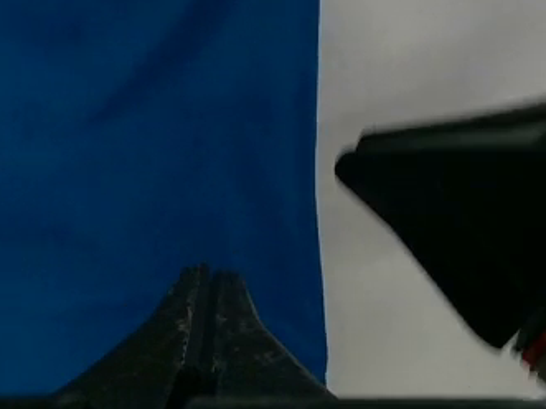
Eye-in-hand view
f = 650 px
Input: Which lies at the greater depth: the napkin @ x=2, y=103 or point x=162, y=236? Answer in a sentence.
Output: Point x=162, y=236 is deeper.
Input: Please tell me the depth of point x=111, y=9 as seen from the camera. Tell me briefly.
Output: About 22.1 cm.
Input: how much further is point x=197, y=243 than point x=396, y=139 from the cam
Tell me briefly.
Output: Something like 6.0 cm.
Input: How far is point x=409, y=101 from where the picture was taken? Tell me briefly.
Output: Depth: 29.8 cm.
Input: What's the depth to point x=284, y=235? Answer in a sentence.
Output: It's about 27.9 cm away.
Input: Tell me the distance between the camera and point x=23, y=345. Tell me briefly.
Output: Somewhere near 23.7 cm.
